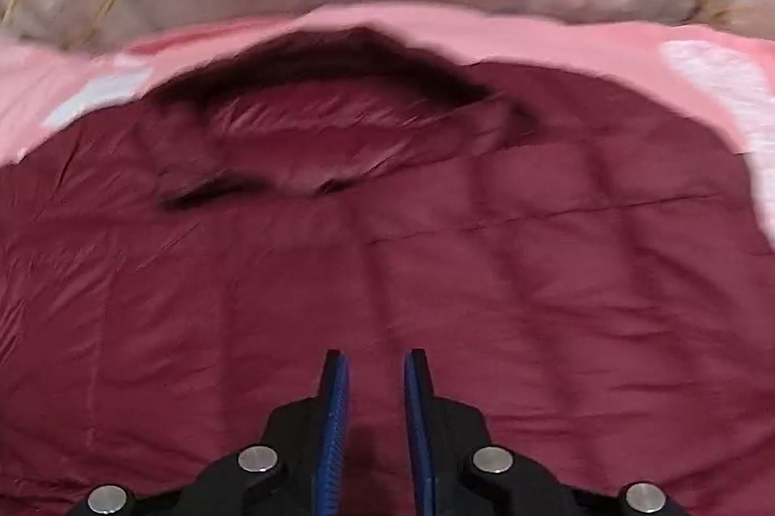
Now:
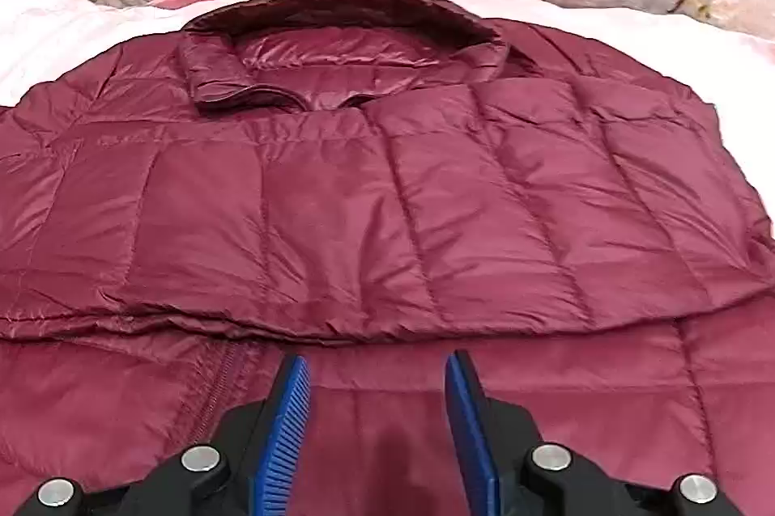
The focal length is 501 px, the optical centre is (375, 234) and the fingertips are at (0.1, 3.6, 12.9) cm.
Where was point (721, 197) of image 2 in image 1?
[755, 303]
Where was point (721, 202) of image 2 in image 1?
[755, 310]
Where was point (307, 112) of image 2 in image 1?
[280, 202]
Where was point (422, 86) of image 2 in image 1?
[409, 161]
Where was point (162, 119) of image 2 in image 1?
[123, 215]
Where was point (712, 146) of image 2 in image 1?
[747, 230]
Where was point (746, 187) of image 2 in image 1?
out of view
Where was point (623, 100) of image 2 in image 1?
[646, 175]
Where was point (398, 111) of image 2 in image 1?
[378, 205]
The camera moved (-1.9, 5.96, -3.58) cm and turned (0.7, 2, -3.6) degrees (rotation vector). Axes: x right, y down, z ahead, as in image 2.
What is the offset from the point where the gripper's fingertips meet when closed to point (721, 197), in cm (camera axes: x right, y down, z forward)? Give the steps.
Match in image 1: (755, 303)
Lens distortion: too large to triangulate
Depth ~ 21.7 cm
Right of the camera ~ 18.2 cm
Down from the camera ~ -2.0 cm
Offset = (right, down, depth) - fingertips = (18.2, -2.0, 21.7) - (0.1, 3.6, 12.9) = (18.1, -5.6, 8.8) cm
Between the fingers? no
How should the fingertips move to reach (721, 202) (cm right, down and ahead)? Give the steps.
Match in image 1: (755, 310)
Lens distortion: too large to triangulate
Depth ~ 21.5 cm
Right of the camera ~ 18.0 cm
Down from the camera ~ -1.7 cm
Offset = (right, down, depth) - fingertips = (18.0, -1.7, 21.5) - (0.1, 3.6, 12.9) = (17.9, -5.3, 8.6) cm
Between the fingers? no
